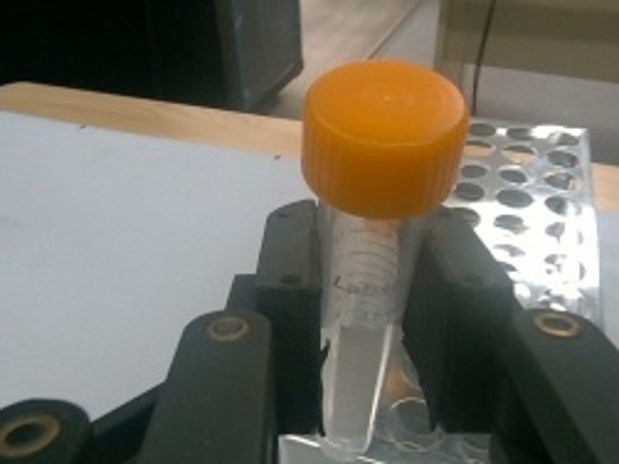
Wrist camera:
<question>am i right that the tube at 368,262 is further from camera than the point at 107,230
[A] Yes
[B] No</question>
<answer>[B]</answer>
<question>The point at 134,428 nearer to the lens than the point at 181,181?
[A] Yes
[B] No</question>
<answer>[A]</answer>
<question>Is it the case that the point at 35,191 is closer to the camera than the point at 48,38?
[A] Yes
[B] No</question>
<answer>[A]</answer>
